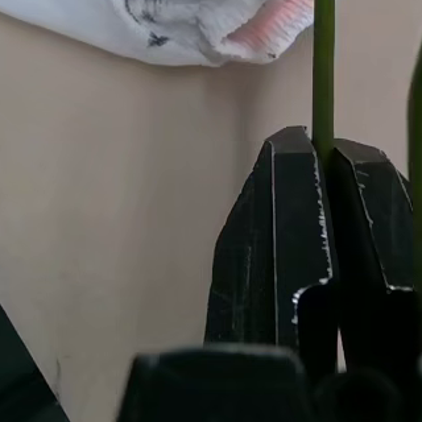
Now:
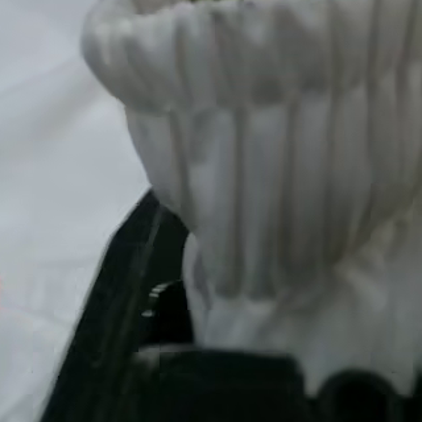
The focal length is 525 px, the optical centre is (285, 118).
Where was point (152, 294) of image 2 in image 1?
on the gripper
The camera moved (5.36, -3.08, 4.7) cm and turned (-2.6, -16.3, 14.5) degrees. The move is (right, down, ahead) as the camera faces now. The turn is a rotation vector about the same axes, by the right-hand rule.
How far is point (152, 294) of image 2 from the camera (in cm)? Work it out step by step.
In image 1: it moves with the camera, so can't triangulate
Depth ~ 5.9 cm
